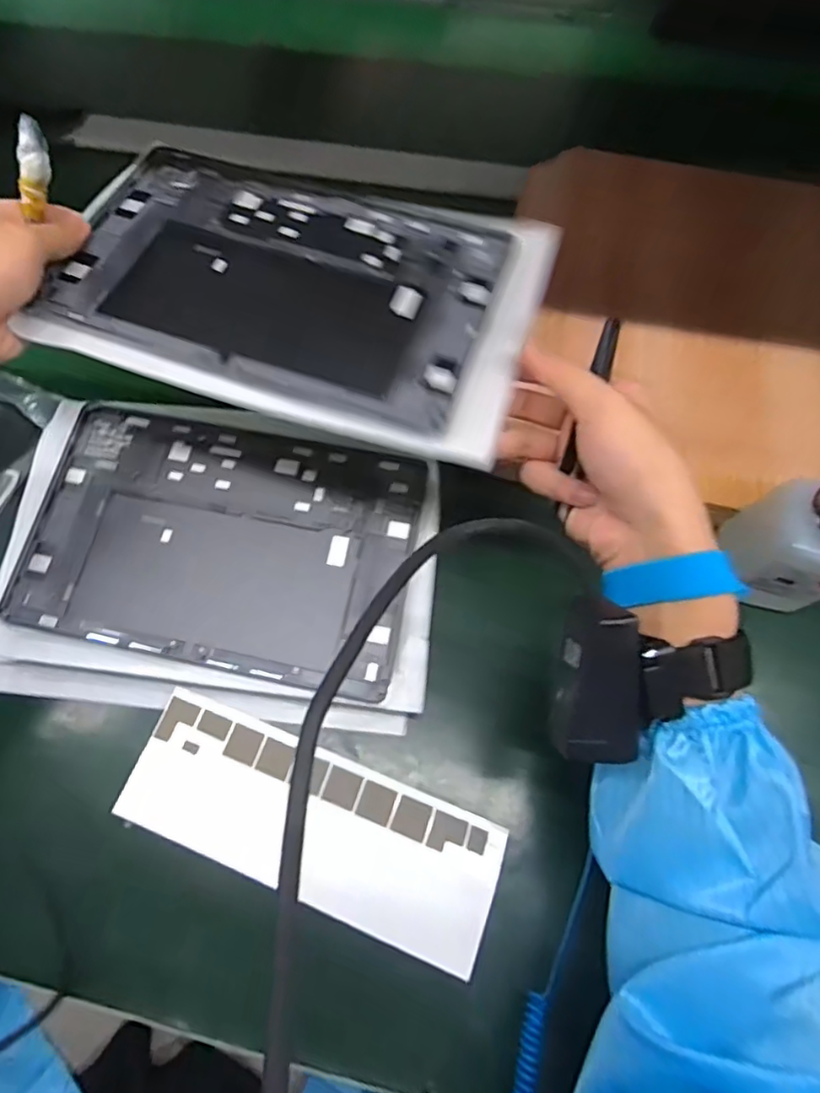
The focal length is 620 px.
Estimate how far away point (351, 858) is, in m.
0.36
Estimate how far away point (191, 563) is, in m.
0.41
